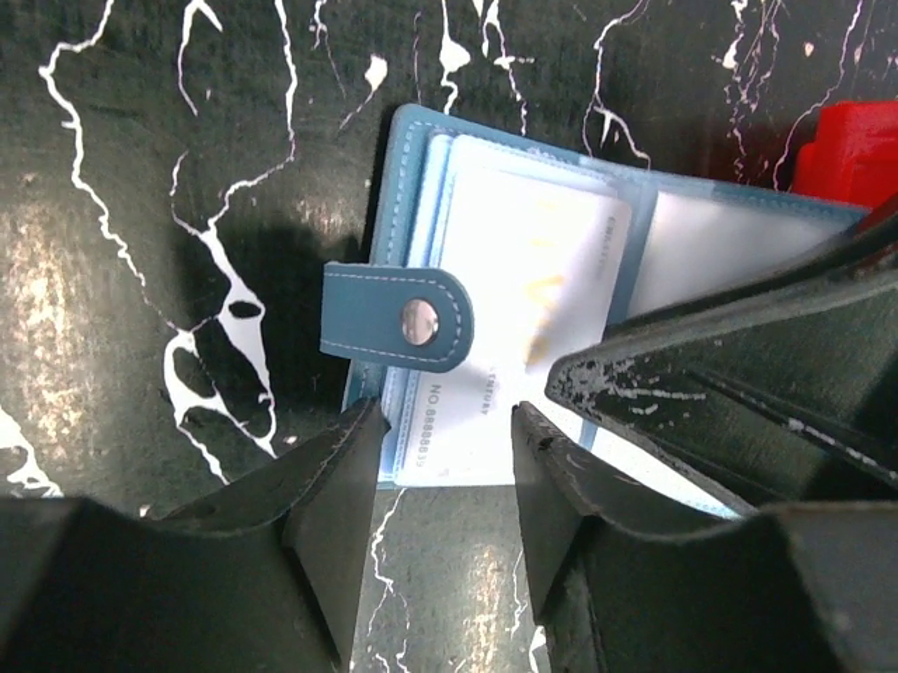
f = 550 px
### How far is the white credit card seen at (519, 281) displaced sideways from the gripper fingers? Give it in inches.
Right 0.8 in.

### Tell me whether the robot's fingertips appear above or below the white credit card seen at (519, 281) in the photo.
Below.

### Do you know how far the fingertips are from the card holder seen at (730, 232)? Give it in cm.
~9.8 cm.

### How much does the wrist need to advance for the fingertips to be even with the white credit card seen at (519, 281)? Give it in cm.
~2.6 cm.

